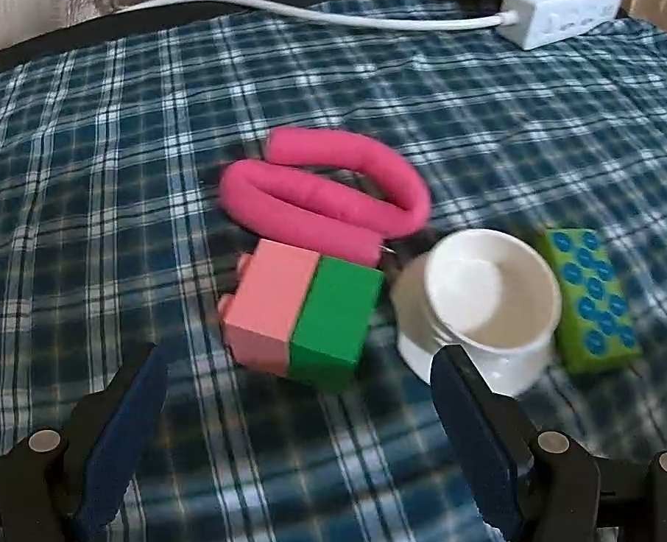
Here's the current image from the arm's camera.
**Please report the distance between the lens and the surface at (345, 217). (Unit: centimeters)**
17.1 centimeters

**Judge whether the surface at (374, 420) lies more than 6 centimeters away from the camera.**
yes

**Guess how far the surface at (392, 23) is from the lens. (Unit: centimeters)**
26.5 centimeters

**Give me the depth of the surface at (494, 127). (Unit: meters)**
0.232 meters

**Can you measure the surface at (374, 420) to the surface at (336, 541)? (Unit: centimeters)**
4.1 centimeters

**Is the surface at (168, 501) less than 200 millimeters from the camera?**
yes

